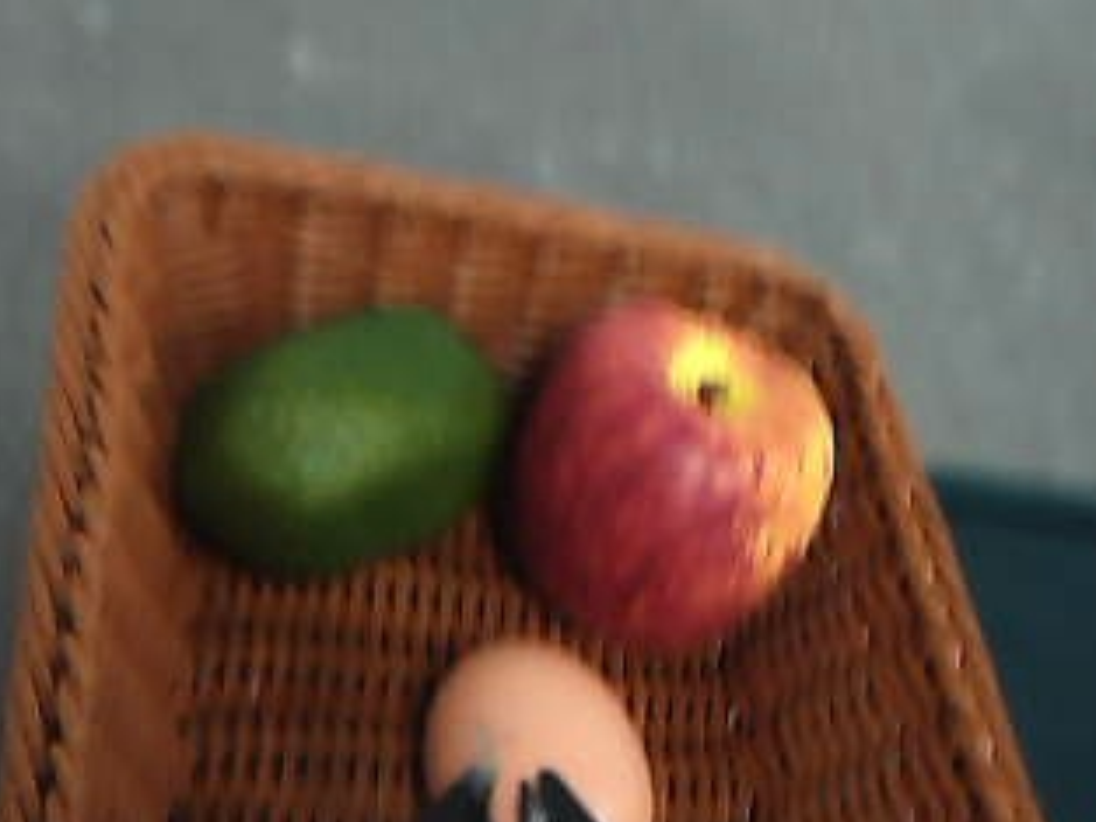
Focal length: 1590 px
Operator: How far is the basket at (208,739) to the green fruit at (341,445)?
Robot: 67 mm
Operator: How far is the red-yellow apple at (674,452) to the egg at (519,708)?
Robot: 63 mm
Operator: Is the red-yellow apple's width under 200 mm?
Robot: yes
Operator: Guess the length of the green fruit.
Robot: 74 mm
Operator: Quick check: width of the green fruit?
Robot: 50 mm
